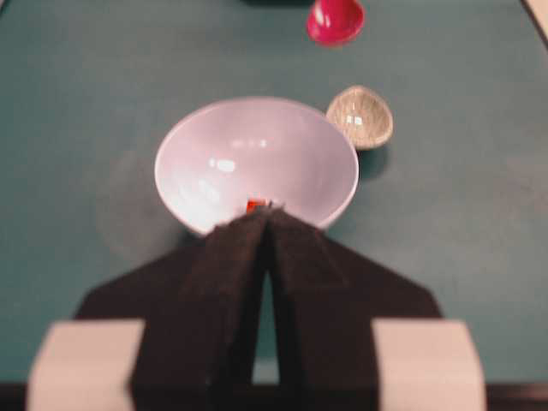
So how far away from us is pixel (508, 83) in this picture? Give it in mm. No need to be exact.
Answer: 268mm
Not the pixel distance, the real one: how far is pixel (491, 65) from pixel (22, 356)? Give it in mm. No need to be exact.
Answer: 251mm
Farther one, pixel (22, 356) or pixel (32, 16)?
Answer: Pixel (32, 16)
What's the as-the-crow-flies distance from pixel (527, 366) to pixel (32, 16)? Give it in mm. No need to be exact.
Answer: 299mm
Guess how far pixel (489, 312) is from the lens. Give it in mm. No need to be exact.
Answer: 188mm
